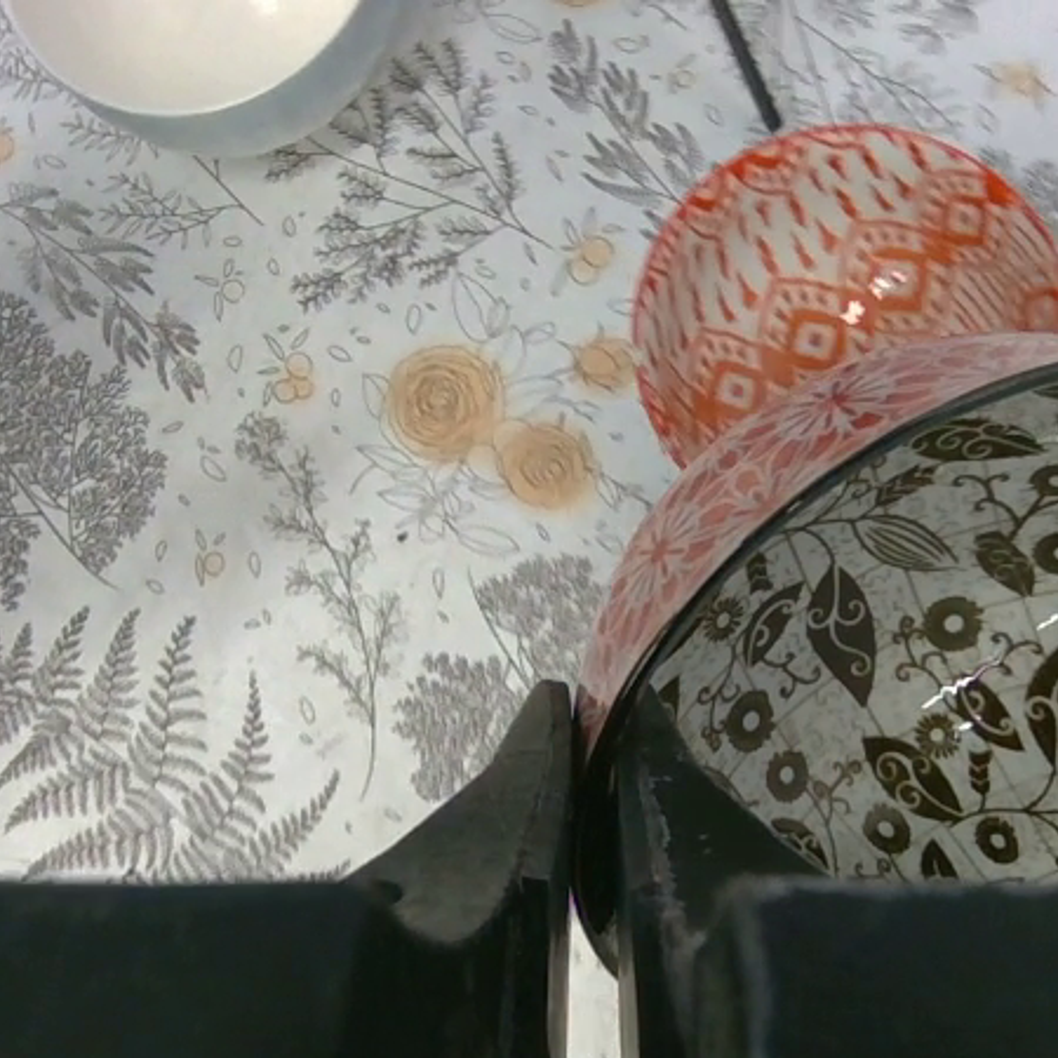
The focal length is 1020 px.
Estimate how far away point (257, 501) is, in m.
0.339
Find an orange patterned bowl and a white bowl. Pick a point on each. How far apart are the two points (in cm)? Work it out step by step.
Orange patterned bowl: pixel (842, 262), depth ≈ 31.3 cm
White bowl: pixel (208, 48), depth ≈ 33.8 cm
Difference in the image plane ≈ 22.1 cm
Depth difference = 33.8 - 31.3 = 2.5 cm
Distance = √(difference in the image plane² + depth difference²) = √(22.1² + 2.5²) = 22.2 cm
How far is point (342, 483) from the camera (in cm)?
33.7
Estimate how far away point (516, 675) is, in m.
0.325
